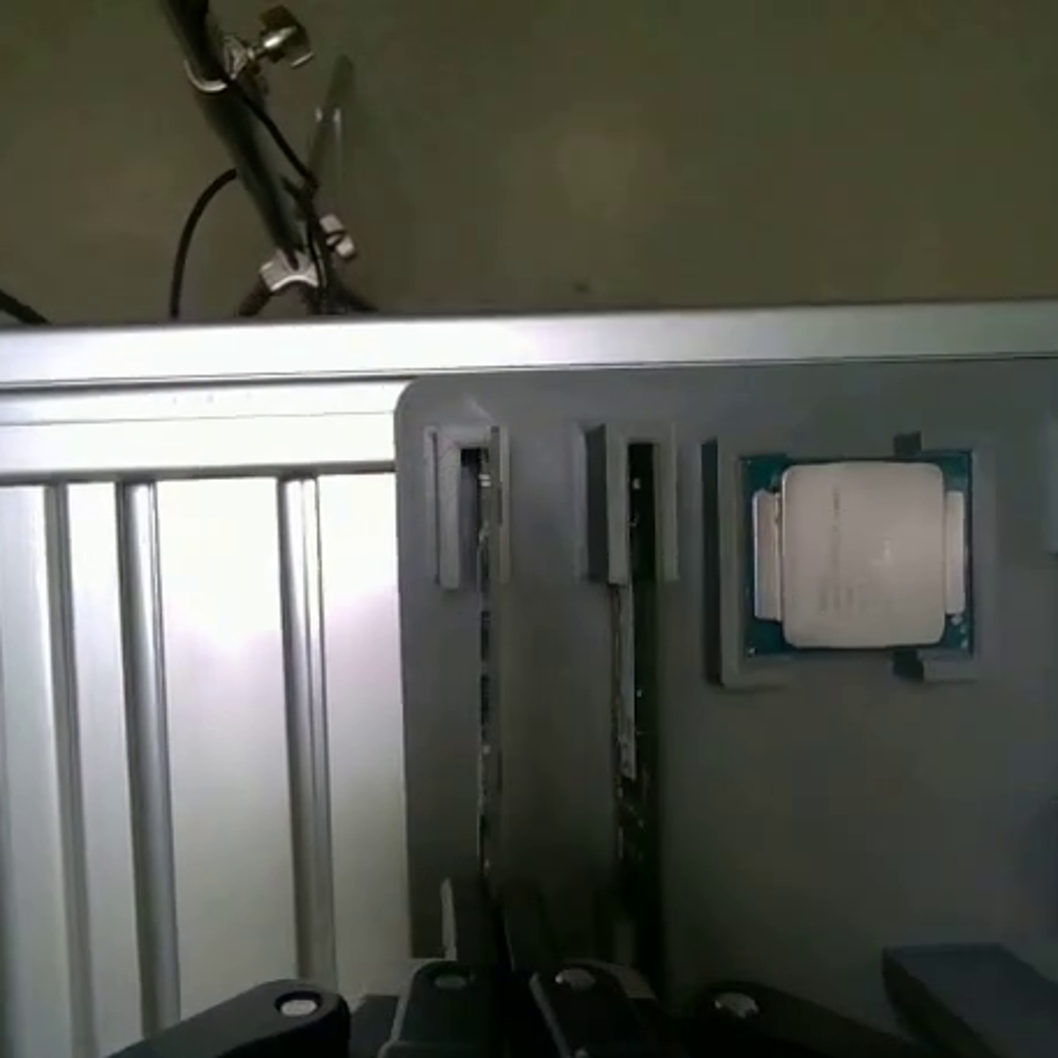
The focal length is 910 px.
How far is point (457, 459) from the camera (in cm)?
19.1
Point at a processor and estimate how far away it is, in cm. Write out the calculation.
Position in the image: (862, 559)
Edges: (746, 556), (968, 551)
Apparent span = sqrt((968 - 746)^2 + (556 - 551)^2) = 222 px
Real span ≈ 5.1 cm
Depth = focal length * real span / apparent span = 910 * 5.1 / 222 = 20.9 cm
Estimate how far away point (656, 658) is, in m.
0.213
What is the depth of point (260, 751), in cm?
22.7
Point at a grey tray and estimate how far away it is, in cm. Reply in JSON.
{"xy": [839, 836], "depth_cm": 21.8}
